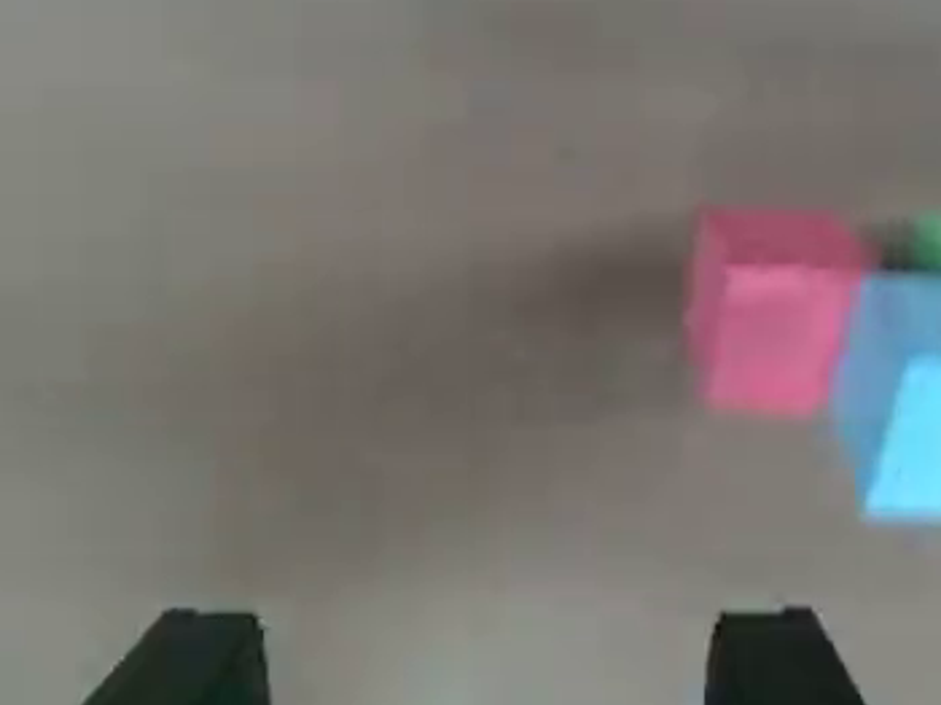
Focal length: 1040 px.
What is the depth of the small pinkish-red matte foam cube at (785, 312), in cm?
40.6
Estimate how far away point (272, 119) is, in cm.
39.6
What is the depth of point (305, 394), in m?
0.449
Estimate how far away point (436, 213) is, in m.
0.415
